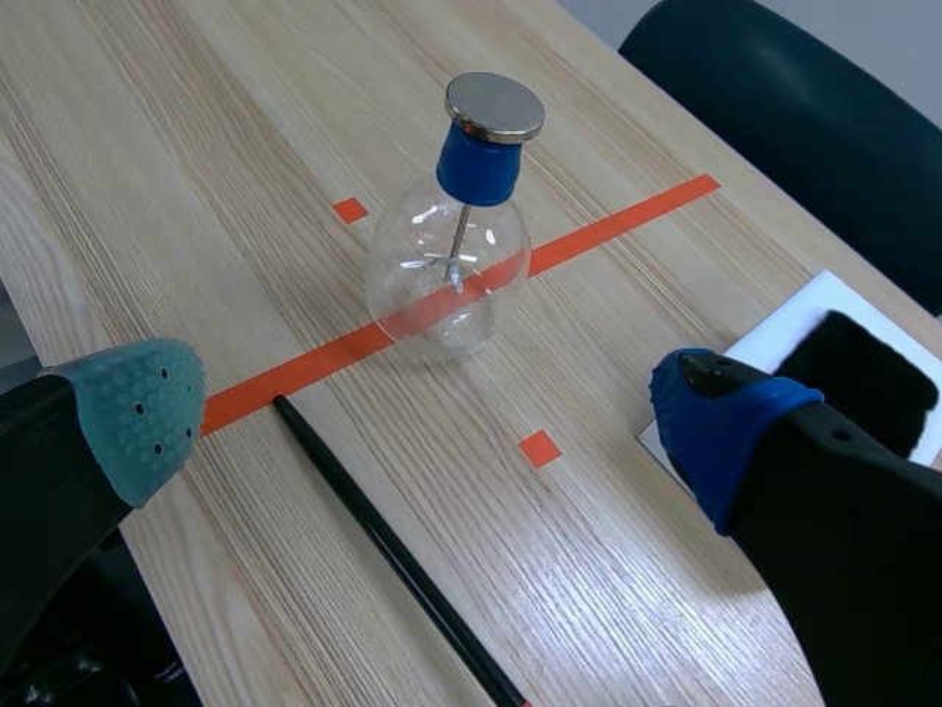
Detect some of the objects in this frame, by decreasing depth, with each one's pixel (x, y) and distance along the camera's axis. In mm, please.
- dark chair: [848, 149]; 567 mm
- white box: [767, 346]; 324 mm
- clear glass flask: [448, 264]; 299 mm
- black stick: [454, 628]; 262 mm

